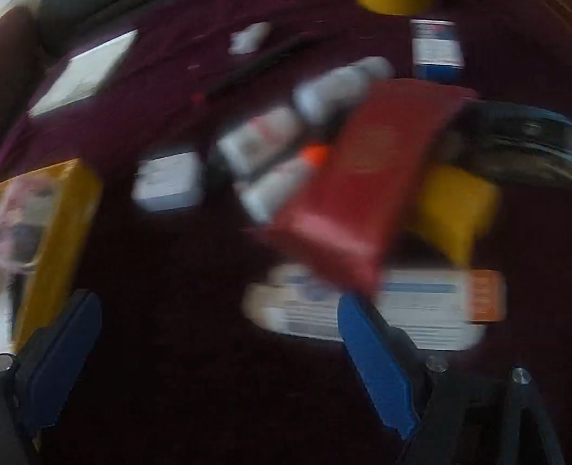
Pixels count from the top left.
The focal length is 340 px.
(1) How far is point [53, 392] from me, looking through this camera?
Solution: About 63 millimetres.
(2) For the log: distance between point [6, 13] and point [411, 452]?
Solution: About 2176 millimetres.
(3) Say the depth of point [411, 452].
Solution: About 52 millimetres.
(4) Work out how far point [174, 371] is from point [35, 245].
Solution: About 172 millimetres.
